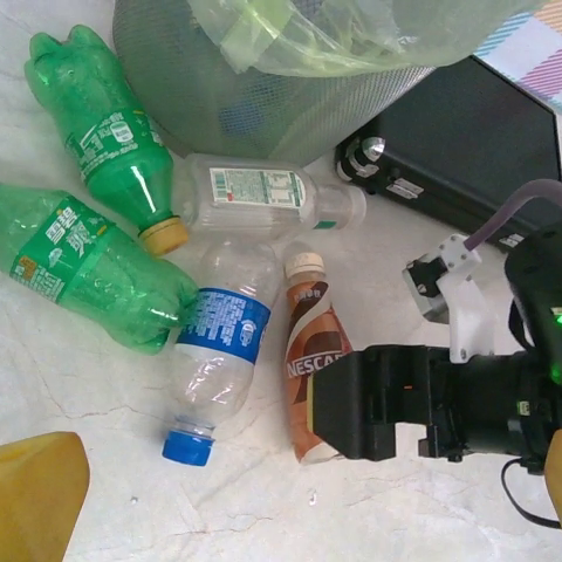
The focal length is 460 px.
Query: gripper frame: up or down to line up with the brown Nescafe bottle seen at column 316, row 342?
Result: down
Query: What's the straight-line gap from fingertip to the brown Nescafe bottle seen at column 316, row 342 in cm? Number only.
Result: 25.2
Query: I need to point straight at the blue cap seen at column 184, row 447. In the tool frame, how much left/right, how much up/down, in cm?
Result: left by 8.2; down by 15.0
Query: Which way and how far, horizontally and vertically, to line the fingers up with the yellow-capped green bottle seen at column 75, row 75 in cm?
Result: left by 15.5; up by 6.3
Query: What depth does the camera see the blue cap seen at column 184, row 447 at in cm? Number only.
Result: 29.2
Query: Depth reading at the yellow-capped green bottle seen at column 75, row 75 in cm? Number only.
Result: 29.8
